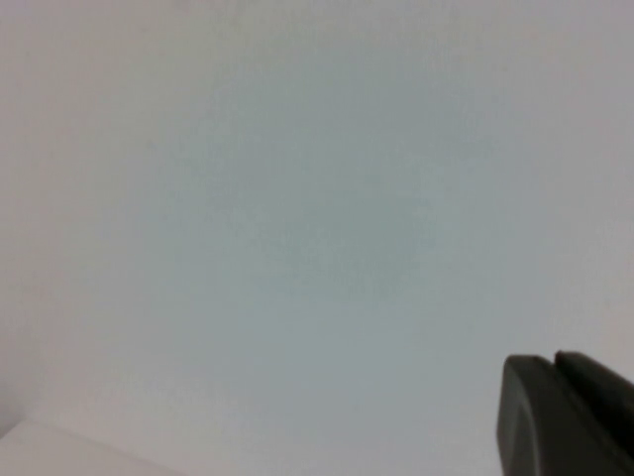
From this vantage point, how far off is point (294, 432)?
Options: 145 mm | 1166 mm | 290 mm | 582 mm
582 mm
From this vantage point, how far off is point (209, 263)?
Options: 527 mm | 951 mm
527 mm
From this vantage point, how far off is point (189, 221)?
Options: 945 mm | 515 mm
515 mm
